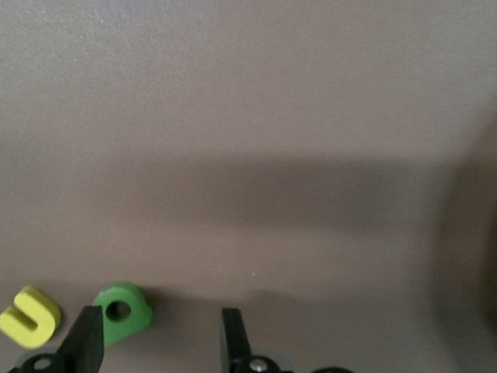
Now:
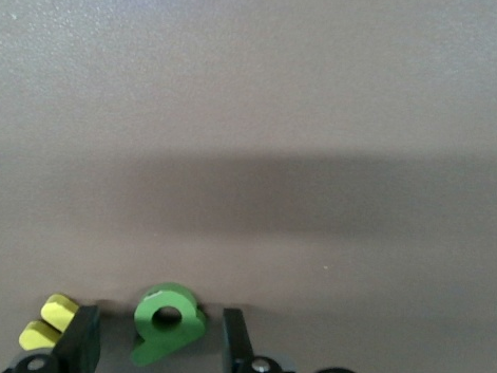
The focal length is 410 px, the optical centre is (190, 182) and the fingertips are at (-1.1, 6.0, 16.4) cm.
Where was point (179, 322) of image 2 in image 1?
[128, 314]
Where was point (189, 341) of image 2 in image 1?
[135, 331]
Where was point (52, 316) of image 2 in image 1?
[23, 304]
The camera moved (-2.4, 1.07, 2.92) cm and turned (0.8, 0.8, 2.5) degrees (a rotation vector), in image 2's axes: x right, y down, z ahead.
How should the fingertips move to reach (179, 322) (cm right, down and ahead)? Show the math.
Match in image 1: (128, 314)
Lens distortion: small
Without the rotation = (128, 314) rotated by (-0.8, -0.8, -2.5) degrees = (128, 323)
Parallax in x = 128 - 179 = -51 px
Pixels from centre = 128 - 190 = -62 px
Depth = (focal length * move right - pixels from centre * move ahead) / parallax = (410 * (-2.4) - (-62) * 2.92) / (-51) = (-984 - (-181.04)) / (-51) = -802.96 / (-51) = 15.7 cm
Right of the camera = (x - centre x) * depth / focal length = (179 - 190) * 15.7 / 410 = -0.4 cm
Down from the camera = (y - centre y) * depth / focal length = (322 - 182) * 15.7 / 410 = 5.4 cm
Offset = (right, down, depth) - fingertips = (-0.4, 5.4, 15.7) - (-1.1, 6.0, 16.4) = (0.7, -0.6, -0.7) cm
Between the fingers? yes
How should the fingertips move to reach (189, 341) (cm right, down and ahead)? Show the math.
Match in image 1: (135, 331)
Lens distortion: small
Without the rotation = (135, 331) rotated by (-0.8, -0.8, -2.5) degrees = (136, 340)
Parallax in x = 136 - 189 = -53 px
Pixels from centre = 136 - 190 = -54 px
Depth = (focal length * move right - pixels from centre * move ahead) / parallax = (410 * (-2.4) - (-54) * 2.92) / (-53) = (-984 - (-157.68)) / (-53) = -826.32 / (-53) = 15.6 cm
Right of the camera = (x - centre x) * depth / focal length = (189 - 190) * 15.6 / 410 = 0.0 cm
Down from the camera = (y - centre y) * depth / focal length = (341 - 182) * 15.6 / 410 = 6.0 cm
Offset = (right, down, depth) - fingertips = (0.0, 6.0, 15.6) - (-1.1, 6.0, 16.4) = (1.1, 0.0, -0.8) cm
Between the fingers? yes
